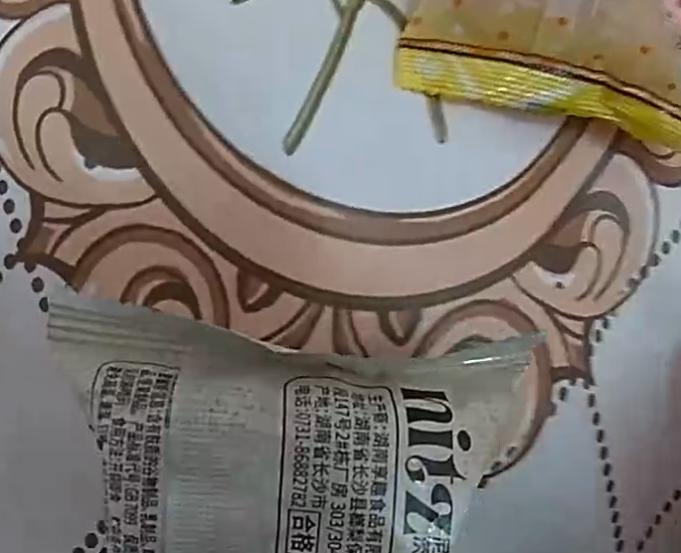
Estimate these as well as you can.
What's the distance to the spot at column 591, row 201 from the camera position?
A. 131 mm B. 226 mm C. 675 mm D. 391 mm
A
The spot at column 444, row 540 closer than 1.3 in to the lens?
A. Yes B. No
B
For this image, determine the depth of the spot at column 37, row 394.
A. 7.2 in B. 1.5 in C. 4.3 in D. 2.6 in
C
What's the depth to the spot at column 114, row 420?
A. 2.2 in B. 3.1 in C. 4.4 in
B
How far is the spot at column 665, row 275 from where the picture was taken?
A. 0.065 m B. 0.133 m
B
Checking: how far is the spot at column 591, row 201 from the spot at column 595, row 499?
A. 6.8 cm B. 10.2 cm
A
